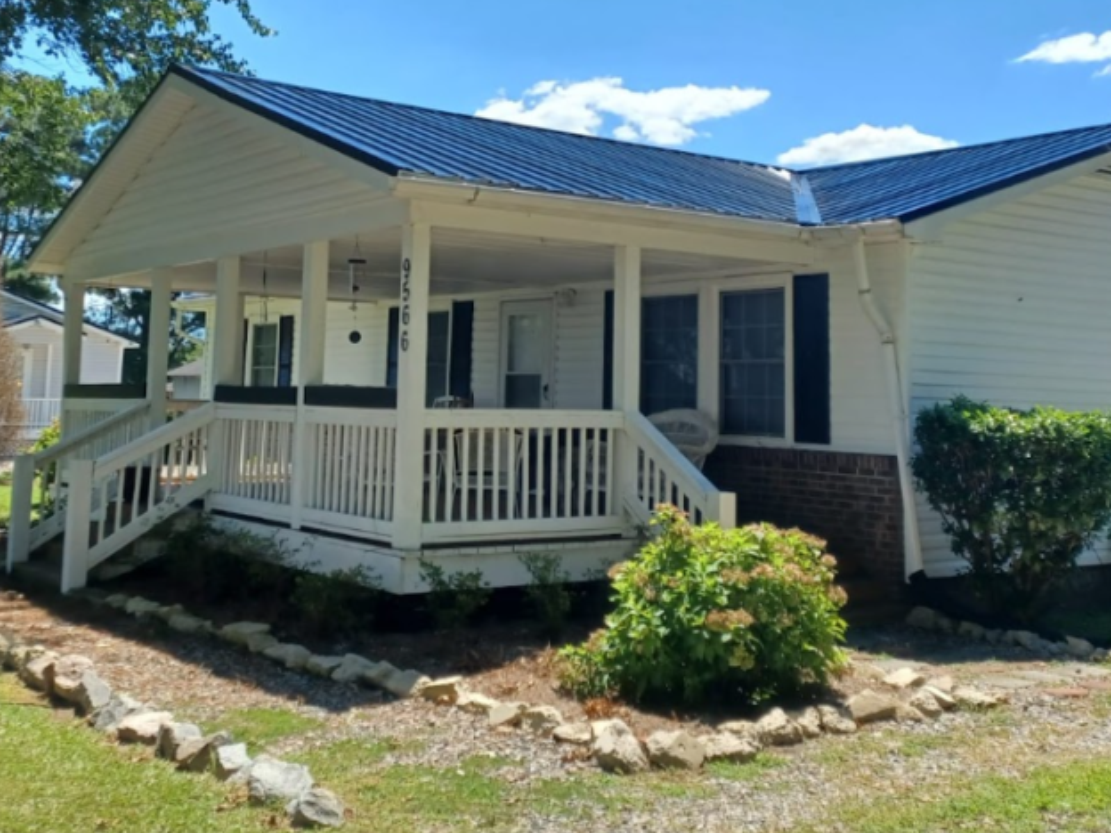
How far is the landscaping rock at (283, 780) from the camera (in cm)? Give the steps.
Opposite edges: (247, 780), (312, 780)
Actual size ≈ 27.2 cm
Apparent size = 312 − 247 = 65 px
Focal length ≈ 1250 px
Distance = focal length × actual size / apparent size = 1250 × 27.2 / 65 = 523.1 cm
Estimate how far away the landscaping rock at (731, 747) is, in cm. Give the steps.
Opposite edges: (703, 746), (760, 746)
Actual size ≈ 27.3 cm
Apparent size = 760 − 703 = 57 px
Distance = focal length × actual size / apparent size = 1250 × 27.3 / 57 = 598.7 cm
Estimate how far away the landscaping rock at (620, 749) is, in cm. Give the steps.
Opposite edges: (591, 748), (644, 748)
Actual size ≈ 24.3 cm
Apparent size = 644 − 591 = 53 px
Distance = focal length × actual size / apparent size = 1250 × 24.3 / 53 = 573.1 cm
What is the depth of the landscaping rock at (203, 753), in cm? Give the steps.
Opposite edges: (224, 731), (187, 770)
Actual size ≈ 23.9 cm
Apparent size = √((224 − 187)² + (770 − 731)²) = 54 px
Distance = focal length × actual size / apparent size = 1250 × 23.9 / 54 = 553.2 cm
